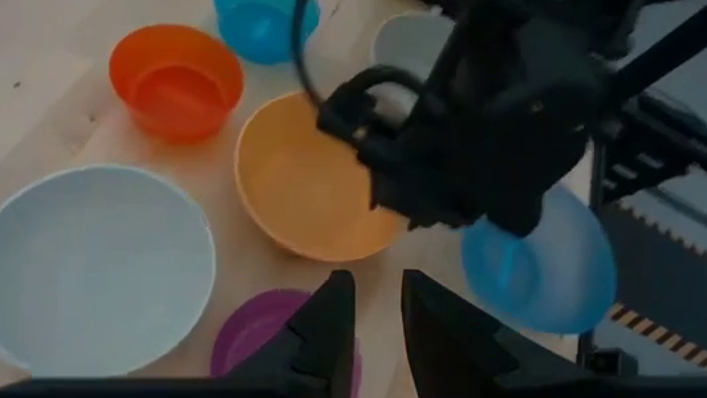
Prompt: What depth does the camera see the spot at (364, 23) at, in centimetres?
Response: 59.1 cm

Prompt: In this picture, how far from the camera is the orange bowl near (312, 183), in centimetres?
Response: 44.7 cm

Prompt: The spot at (70, 299) and the spot at (663, 277): which of them is farther from the lens?
Response: the spot at (663, 277)

Prompt: 40 cm — is the spot at (628, 7) closer than that to the camera?
Response: yes

Prompt: Check whether the spot at (238, 44) lies at a greater depth than the spot at (622, 228).
Response: no

Prompt: Based on this photo, what's the distance between the orange bowl near (312, 183) and the spot at (628, 7), in centimetres?
Response: 29.8 cm

